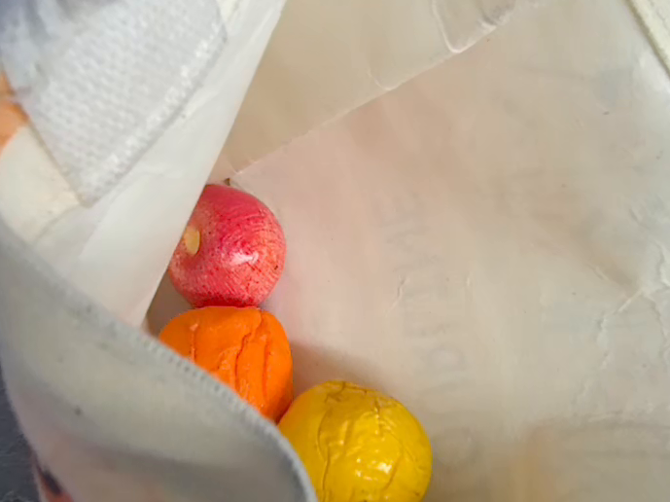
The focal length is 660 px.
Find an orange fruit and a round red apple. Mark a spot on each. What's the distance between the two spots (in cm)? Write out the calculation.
Orange fruit: pixel (233, 340), depth ≈ 29.7 cm
Round red apple: pixel (227, 258), depth ≈ 32.2 cm
Difference in the image plane ≈ 3.3 cm
Depth difference = 32.2 - 29.7 = 2.5 cm
Distance = sqrt(difference in the image plane^2 + depth difference^2) = sqrt(3.3^2 + 2.5^2) = 4.1 cm
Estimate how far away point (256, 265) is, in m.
0.330
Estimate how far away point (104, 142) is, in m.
0.100
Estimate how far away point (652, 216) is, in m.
0.233
